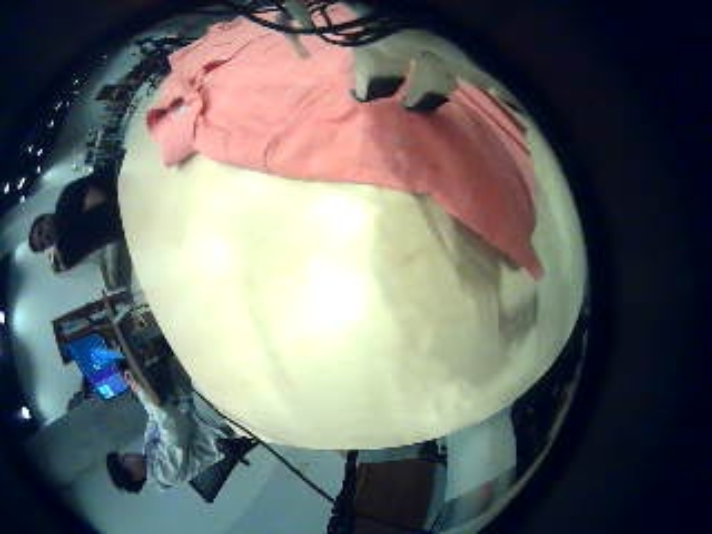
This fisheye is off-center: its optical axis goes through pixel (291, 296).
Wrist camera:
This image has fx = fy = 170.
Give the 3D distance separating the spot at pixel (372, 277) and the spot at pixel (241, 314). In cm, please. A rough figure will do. 12
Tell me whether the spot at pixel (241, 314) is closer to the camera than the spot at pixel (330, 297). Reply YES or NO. NO
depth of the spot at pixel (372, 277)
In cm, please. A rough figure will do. 9
